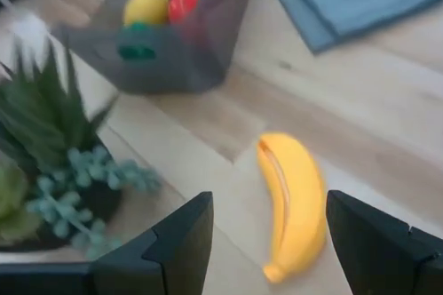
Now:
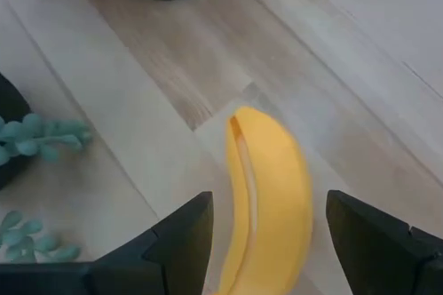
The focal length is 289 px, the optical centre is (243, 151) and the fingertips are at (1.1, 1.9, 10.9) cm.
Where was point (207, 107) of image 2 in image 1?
[239, 147]
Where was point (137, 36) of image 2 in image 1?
[184, 116]
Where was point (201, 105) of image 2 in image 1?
[235, 147]
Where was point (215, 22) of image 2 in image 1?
[235, 98]
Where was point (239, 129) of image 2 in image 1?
[265, 145]
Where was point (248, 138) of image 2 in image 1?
[273, 149]
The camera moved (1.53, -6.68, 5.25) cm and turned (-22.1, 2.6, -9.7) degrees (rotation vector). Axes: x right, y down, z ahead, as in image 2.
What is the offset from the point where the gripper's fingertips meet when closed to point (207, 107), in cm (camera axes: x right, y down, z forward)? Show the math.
Same point in image 1: (239, 147)
Lens distortion: small
Without the rotation = (239, 147) rotated by (22.1, -2.6, 9.7) degrees = (236, 28)
Parallax in y = 28 - 107 = -79 px
Pixels from centre = 28 - 151 = -123 px
Depth = (focal length * move down - pixels from centre * move ahead) / parallax = (289 * (-6.68) - (-123) * 5.25) / (-79) = (-1930.52 - (-645.75)) / (-79) = -1284.77 / (-79) = 16.3 cm
Right of the camera = (x - centre x) * depth / focal length = (207 - 243) * 16.3 / 289 = -2.0 cm
Down from the camera = (y - centre y) * depth / focal length = (107 - 151) * 16.3 / 289 = -2.5 cm
From the fingertips = (right, down, depth) - fingertips = (-2.0, -2.5, 16.3) - (1.1, 1.9, 10.9) = (-3.1, -4.4, 5.4) cm
If I closed now, would that point be between the fingertips? no
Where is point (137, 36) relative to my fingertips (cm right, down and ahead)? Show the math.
Same point in image 1: (184, 116)
Lens distortion: small
Without the rotation = (184, 116) rotated by (22.1, -2.6, 9.7) degrees = (179, -23)
Parallax in y = -23 - 36 = -59 px
Pixels from centre = -23 - 151 = -174 px
Depth = (focal length * move down - pixels from centre * move ahead) / parallax = (289 * (-6.68) - (-174) * 5.25) / (-59) = (-1930.52 - (-913.5)) / (-59) = -1017.02 / (-59) = 17.2 cm
Right of the camera = (x - centre x) * depth / focal length = (137 - 243) * 17.2 / 289 = -6.3 cm
Down from the camera = (y - centre y) * depth / focal length = (36 - 151) * 17.2 / 289 = -6.8 cm
From the fingertips = (right, down, depth) - fingertips = (-6.3, -6.8, 17.2) - (1.1, 1.9, 10.9) = (-7.4, -8.7, 6.3) cm
If I closed now, would that point be between the fingertips? no
